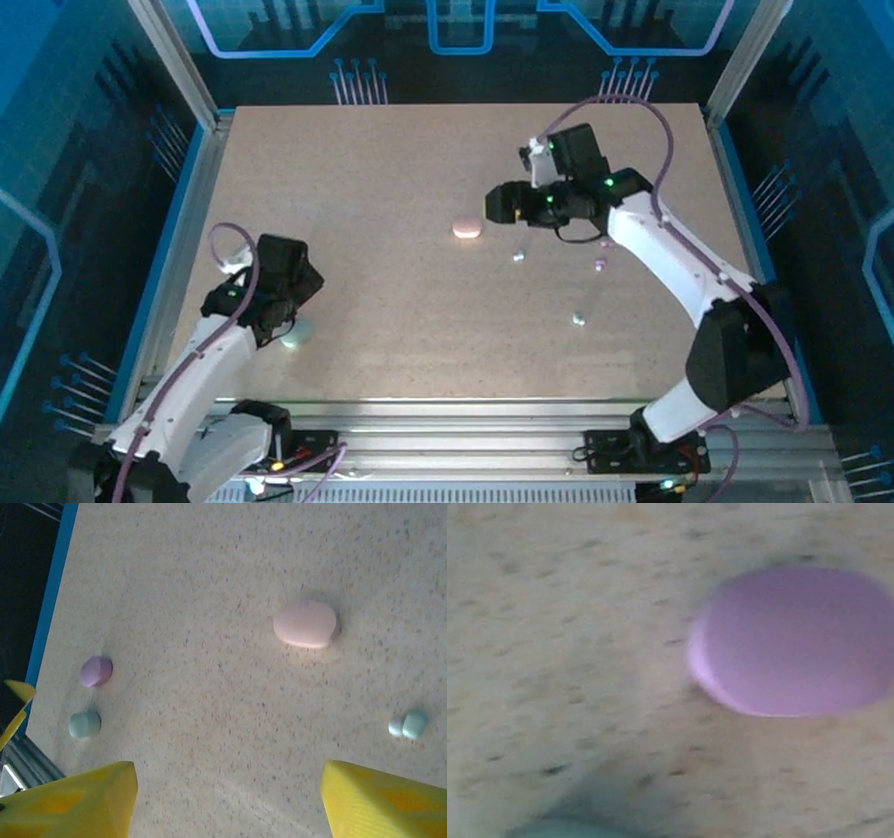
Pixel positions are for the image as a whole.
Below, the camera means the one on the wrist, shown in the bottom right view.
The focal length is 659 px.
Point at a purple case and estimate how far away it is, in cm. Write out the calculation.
Position in the image: (798, 640)
Endpoints: (797, 566), (797, 715)
Size in the image = 715 - 566 = 149 px
Real size: about 4.0 cm
Depth = focal length * real size / size in the image = 659 * 4.0 / 149 = 17.7 cm
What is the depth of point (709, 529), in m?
0.20
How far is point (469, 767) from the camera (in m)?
0.18
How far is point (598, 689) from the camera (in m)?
0.19
